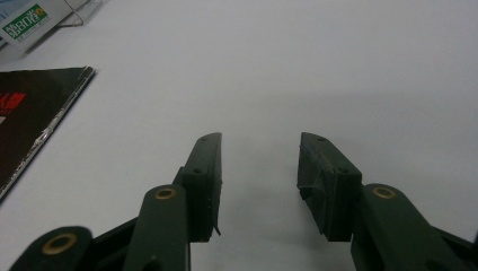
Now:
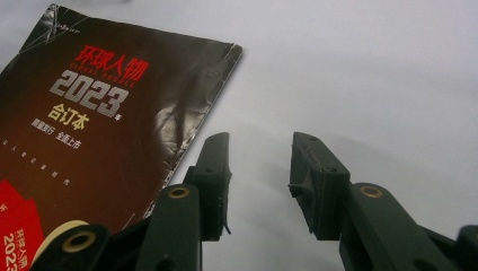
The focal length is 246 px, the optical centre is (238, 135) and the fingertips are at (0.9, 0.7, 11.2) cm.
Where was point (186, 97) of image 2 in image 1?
[48, 110]
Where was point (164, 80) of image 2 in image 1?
[34, 103]
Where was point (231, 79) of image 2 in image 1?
[84, 91]
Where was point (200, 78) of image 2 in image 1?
[60, 95]
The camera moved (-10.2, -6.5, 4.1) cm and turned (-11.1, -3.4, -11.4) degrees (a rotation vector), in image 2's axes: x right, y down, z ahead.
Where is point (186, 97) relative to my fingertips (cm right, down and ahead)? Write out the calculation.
Match in image 1: (48, 110)
Lens distortion: small
Without the rotation = (48, 110) rotated by (11.1, 3.4, 11.4) degrees = (74, 26)
Disparity in x = 74 - 186 = -112 px
Pixels from centre = 74 - 238 = -164 px
Depth = (focal length · move right - pixels from centre · move ahead) / disparity = (246 · (-10.2) - (-164) · 4.1) / (-112) = (-2509.2 - (-672.4)) / (-112) = -1836.8 / (-112) = 16.4 cm
Right of the camera = (x - centre x) · depth / focal length = (186 - 238) · 16.4 / 246 = -3.5 cm
Down from the camera = (y - centre y) · depth / focal length = (97 - 135) · 16.4 / 246 = -2.5 cm
Offset = (right, down, depth) - fingertips = (-3.5, -2.5, 16.4) - (0.9, 0.7, 11.2) = (-4.4, -3.2, 5.2) cm
Between the fingers? no
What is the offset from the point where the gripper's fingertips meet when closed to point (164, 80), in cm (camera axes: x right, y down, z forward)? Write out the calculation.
Match in image 1: (34, 103)
Lens distortion: small
Without the rotation = (34, 103) rotated by (11.1, 3.4, 11.4) degrees = (61, 16)
Disparity in x = 61 - 164 = -103 px
Pixels from centre = 61 - 238 = -177 px
Depth = (focal length · move right - pixels from centre · move ahead) / disparity = (246 · (-10.2) - (-177) · 4.1) / (-103) = (-2509.2 - (-725.7)) / (-103) = -1783.5 / (-103) = 17.3 cm
Right of the camera = (x - centre x) · depth / focal length = (164 - 238) · 17.3 / 246 = -5.2 cm
Down from the camera = (y - centre y) · depth / focal length = (80 - 135) · 17.3 / 246 = -3.9 cm
Offset = (right, down, depth) - fingertips = (-5.2, -3.9, 17.3) - (0.9, 0.7, 11.2) = (-6.1, -4.6, 6.1) cm
Between the fingers? no
